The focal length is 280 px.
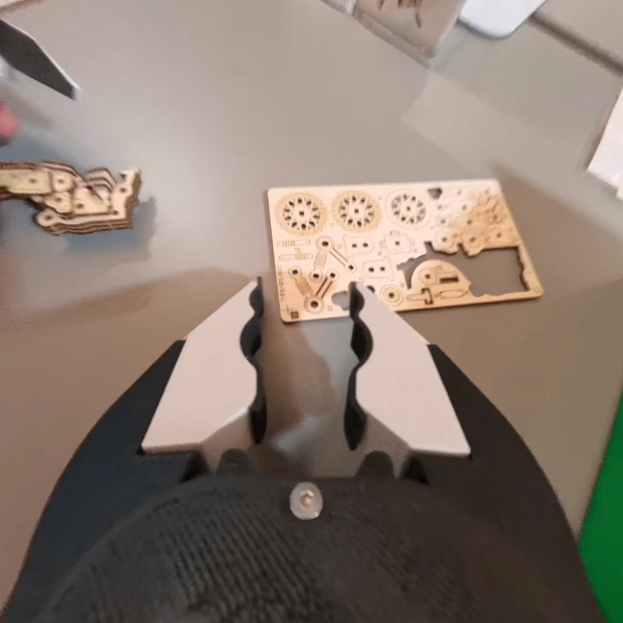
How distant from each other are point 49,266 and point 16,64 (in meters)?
0.091

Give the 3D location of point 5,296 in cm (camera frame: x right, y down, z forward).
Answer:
(-16.0, -0.8, 14.4)

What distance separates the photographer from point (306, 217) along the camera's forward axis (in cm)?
17.8

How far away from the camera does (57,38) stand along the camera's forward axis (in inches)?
7.99

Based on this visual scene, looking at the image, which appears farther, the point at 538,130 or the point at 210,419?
the point at 538,130

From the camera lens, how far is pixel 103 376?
5.46 inches

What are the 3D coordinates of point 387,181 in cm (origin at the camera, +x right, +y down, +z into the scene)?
(5.4, -9.3, 19.8)

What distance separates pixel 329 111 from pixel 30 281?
0.732ft

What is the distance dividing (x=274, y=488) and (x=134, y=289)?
0.471 feet

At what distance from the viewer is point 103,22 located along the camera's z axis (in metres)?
0.213

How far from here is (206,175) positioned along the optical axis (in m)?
0.181

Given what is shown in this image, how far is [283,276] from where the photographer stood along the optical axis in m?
0.164

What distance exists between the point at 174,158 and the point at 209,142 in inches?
1.04

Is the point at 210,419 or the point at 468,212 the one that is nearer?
the point at 210,419

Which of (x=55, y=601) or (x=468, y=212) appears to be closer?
(x=55, y=601)

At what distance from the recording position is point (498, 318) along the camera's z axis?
0.174 metres

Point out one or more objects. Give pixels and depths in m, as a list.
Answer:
- wooden parts sheet [400, 247]: 0.179 m
- grey table [227, 99]: 0.204 m

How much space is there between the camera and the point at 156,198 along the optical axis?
6.78 inches
